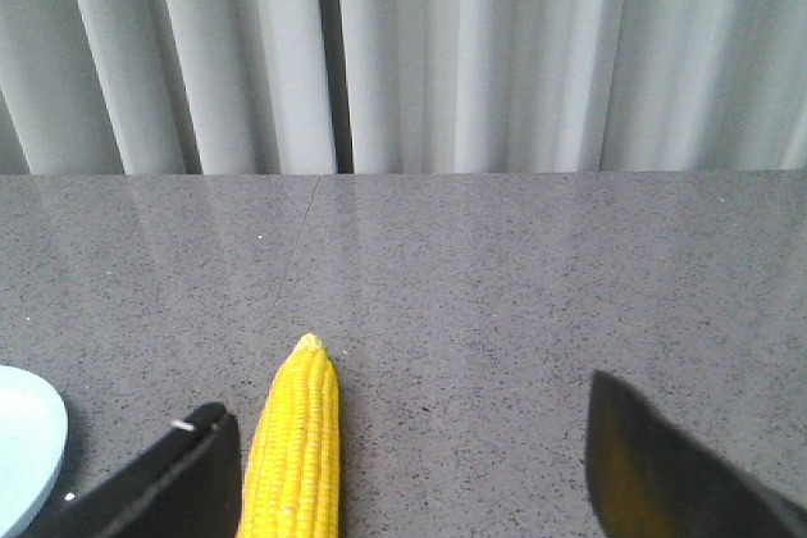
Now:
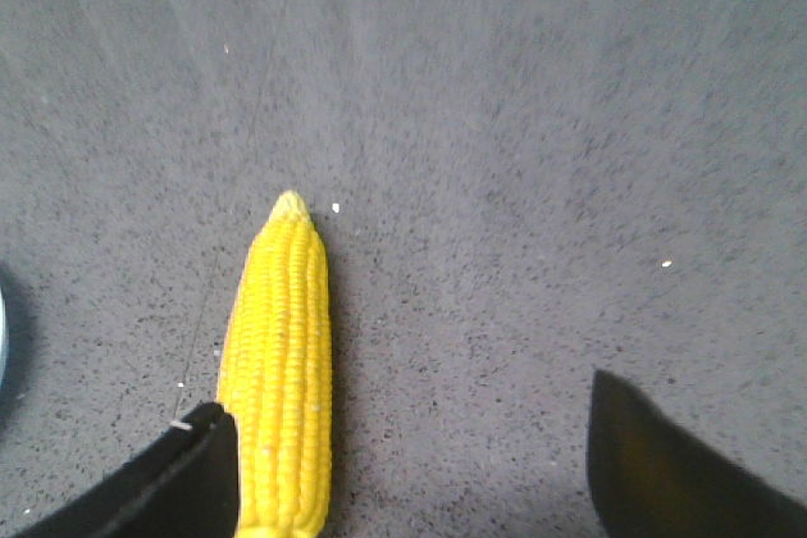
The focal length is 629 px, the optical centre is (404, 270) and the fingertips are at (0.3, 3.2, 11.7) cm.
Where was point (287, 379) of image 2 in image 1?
[305, 461]
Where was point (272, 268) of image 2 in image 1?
[295, 382]
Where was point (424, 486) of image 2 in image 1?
out of view
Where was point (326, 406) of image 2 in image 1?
[335, 490]
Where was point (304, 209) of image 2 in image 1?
[321, 345]
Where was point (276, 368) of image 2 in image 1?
[296, 452]
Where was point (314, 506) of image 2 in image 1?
out of view
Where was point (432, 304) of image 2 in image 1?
[424, 425]
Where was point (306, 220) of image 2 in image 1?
[323, 353]
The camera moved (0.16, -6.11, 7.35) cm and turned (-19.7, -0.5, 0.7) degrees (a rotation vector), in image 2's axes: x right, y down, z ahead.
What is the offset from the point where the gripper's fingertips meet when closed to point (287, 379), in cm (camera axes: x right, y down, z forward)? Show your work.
Same point in image 1: (305, 461)
Lens distortion: small
Corrected for the turn = (305, 461) rotated by (19.7, 0.5, -0.7) degrees = (316, 240)
Parallax in y = 240 - 379 = -139 px
Pixels from centre = 240 - 270 = -30 px
Depth = (focal length * move down - pixels from centre * move ahead) / parallax = (629 * (-6.11) - (-30) * 7.35) / (-139) = (-3843.19 - (-220.5)) / (-139) = -3622.69 / (-139) = 26.1 cm
Right of the camera = (x - centre x) * depth / focal length = (287 - 404) * 26.1 / 629 = -4.9 cm
Down from the camera = (y - centre y) * depth / focal length = (379 - 270) * 26.1 / 629 = 4.5 cm
From the fingertips = (right, down, depth) - fingertips = (-4.9, 4.5, 26.1) - (0.3, 3.2, 11.7) = (-5.2, 1.3, 14.4) cm
Between the fingers? no
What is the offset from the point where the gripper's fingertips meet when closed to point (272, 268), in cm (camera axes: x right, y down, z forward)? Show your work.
Same point in image 1: (295, 382)
Lens distortion: small
Corrected for the turn = (295, 382) rotated by (19.7, 0.5, -0.7) degrees = (301, 165)
Parallax in y = 165 - 268 = -103 px
Pixels from centre = 165 - 270 = -105 px
Depth = (focal length * move down - pixels from centre * move ahead) / parallax = (629 * (-6.11) - (-105) * 7.35) / (-103) = (-3843.19 - (-771.75)) / (-103) = -3071.44 / (-103) = 29.8 cm
Right of the camera = (x - centre x) * depth / focal length = (272 - 404) * 29.8 / 629 = -6.3 cm
Down from the camera = (y - centre y) * depth / focal length = (268 - 270) * 29.8 / 629 = -0.1 cm
From the fingertips = (right, down, depth) - fingertips = (-6.3, -0.1, 29.8) - (0.3, 3.2, 11.7) = (-6.6, -3.3, 18.1) cm
Between the fingers? no
